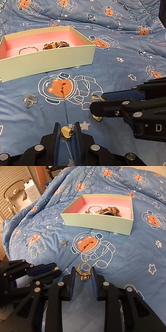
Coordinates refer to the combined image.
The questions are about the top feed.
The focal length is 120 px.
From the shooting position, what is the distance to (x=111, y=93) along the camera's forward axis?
0.151 m

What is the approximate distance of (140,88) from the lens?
135mm

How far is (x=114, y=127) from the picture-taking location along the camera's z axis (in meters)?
0.143

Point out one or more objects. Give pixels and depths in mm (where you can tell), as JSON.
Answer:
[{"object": "silver ring", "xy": [30, 101]}, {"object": "open box", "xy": [45, 62], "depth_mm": 207}, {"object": "watch", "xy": [57, 45], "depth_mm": 273}, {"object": "bracelet", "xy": [28, 49]}]

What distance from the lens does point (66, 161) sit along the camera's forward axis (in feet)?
0.326

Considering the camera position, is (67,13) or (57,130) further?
(67,13)

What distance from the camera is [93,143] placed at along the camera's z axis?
0.272 feet

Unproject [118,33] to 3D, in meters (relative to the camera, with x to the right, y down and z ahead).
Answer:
(0.141, -0.194, 0.417)

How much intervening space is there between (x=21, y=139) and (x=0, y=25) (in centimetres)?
44.3

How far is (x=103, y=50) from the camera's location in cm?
31.9

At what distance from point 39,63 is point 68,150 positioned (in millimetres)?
157

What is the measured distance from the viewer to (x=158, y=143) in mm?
123

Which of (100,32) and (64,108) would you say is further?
(100,32)

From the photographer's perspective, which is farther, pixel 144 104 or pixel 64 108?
pixel 64 108

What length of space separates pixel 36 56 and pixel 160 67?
358 millimetres

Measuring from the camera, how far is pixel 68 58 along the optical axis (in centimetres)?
22.7

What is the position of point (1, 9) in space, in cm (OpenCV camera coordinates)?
(-31.3, -31.8, 31.9)

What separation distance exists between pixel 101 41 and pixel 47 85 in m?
0.251
